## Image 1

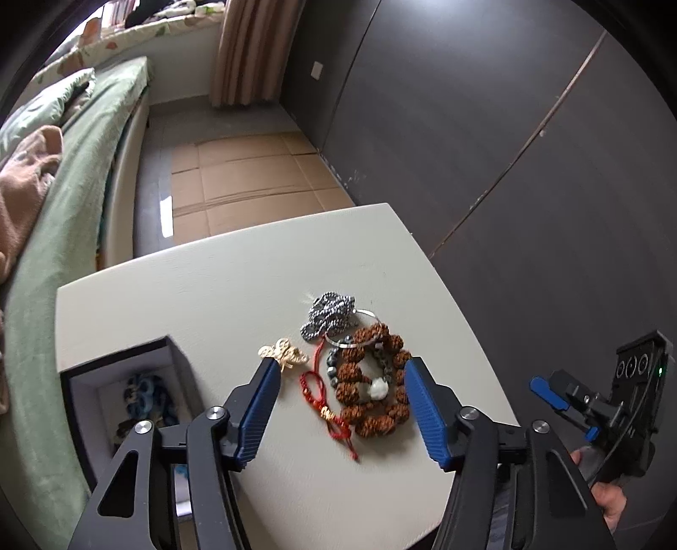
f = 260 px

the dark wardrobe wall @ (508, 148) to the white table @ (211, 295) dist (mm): 637
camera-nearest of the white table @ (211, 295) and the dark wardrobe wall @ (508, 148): white table
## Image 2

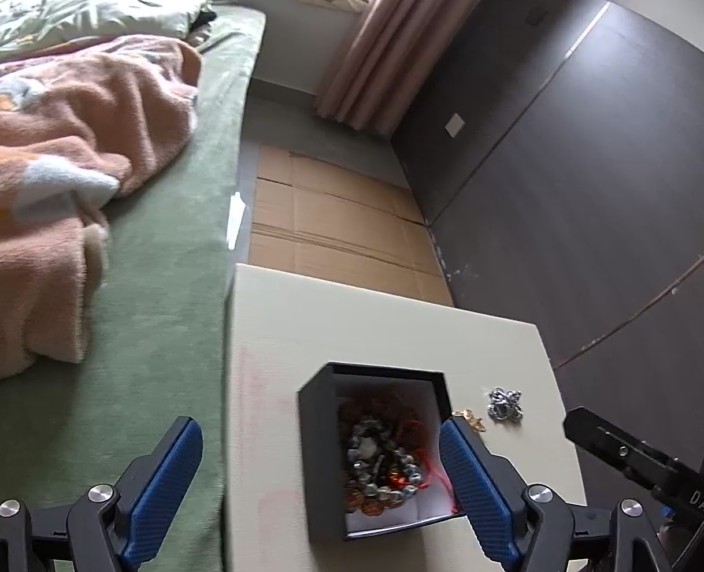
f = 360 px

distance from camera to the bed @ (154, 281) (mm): 264
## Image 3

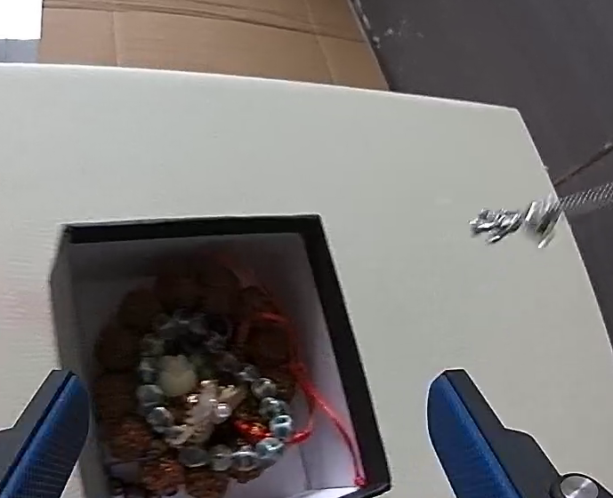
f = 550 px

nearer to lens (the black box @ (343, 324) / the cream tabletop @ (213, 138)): black box
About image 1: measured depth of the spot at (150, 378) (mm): 154
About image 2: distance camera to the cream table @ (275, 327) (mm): 295
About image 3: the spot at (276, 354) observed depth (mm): 224
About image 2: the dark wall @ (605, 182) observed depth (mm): 724
